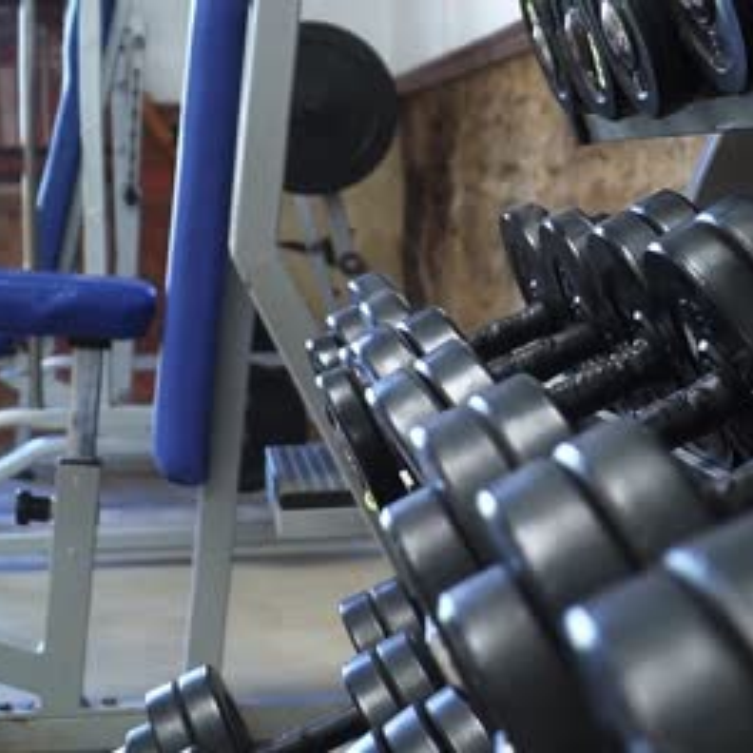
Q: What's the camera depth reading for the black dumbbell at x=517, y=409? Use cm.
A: 112.3
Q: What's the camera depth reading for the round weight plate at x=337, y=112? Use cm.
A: 418.5
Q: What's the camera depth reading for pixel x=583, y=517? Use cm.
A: 95.2
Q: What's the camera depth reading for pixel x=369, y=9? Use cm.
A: 553.2
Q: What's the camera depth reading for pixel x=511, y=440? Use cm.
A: 109.9
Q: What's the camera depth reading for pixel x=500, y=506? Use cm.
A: 96.0
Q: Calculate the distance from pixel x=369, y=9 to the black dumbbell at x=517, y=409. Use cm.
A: 455.5
